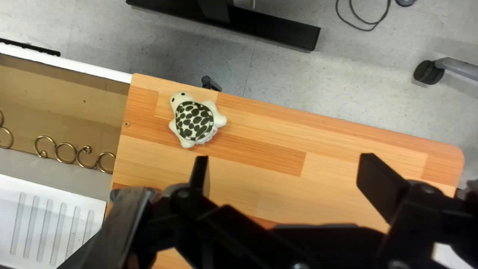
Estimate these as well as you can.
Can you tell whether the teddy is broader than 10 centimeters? no
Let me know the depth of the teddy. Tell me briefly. Approximately 32.0 centimeters.
